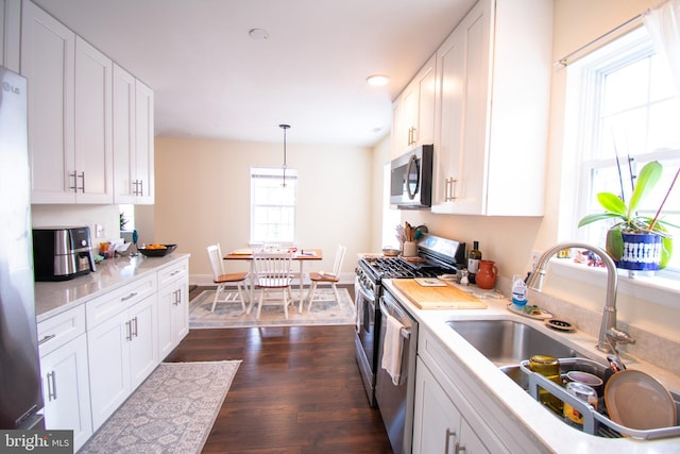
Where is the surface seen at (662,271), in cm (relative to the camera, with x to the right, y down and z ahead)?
(118, 16, 109)

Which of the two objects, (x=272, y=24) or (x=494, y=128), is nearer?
(x=494, y=128)

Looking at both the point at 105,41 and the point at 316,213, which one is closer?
the point at 105,41

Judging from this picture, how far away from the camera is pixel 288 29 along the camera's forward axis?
1.86 meters

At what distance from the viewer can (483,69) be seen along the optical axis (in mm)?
1458

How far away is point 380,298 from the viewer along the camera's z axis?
1.97 m

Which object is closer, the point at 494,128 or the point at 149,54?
the point at 494,128

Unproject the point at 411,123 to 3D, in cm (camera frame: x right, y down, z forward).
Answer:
(59, -85, 246)

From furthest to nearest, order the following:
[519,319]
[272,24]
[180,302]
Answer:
[180,302]
[272,24]
[519,319]

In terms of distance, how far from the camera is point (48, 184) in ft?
5.97

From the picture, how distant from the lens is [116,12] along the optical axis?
5.67 feet

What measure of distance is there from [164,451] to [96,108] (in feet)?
7.65

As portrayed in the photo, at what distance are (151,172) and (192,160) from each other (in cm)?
220

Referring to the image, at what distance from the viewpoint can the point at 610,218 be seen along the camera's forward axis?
1.22 m

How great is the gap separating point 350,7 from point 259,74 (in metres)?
1.12

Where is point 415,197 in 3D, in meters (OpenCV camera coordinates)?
(0.55, -0.22, 2.17)

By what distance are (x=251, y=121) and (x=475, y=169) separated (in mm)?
3153

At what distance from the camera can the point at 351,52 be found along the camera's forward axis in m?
2.12

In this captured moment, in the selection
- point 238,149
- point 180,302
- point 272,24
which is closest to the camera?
point 272,24

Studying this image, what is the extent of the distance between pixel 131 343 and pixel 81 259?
67 centimetres

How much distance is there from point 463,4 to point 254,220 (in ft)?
14.4

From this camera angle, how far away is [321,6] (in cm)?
164

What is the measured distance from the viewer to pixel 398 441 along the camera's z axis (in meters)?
1.56
